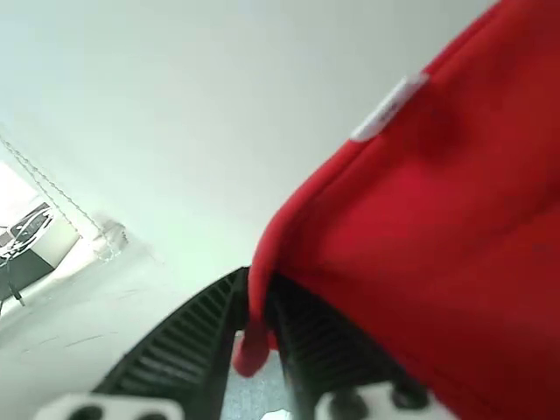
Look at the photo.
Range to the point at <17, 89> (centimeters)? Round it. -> 47
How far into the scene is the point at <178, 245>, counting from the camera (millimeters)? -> 584
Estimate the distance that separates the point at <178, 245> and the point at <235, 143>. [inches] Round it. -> 8
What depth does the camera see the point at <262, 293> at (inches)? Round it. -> 5
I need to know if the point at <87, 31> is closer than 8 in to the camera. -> no
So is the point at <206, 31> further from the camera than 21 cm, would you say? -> yes
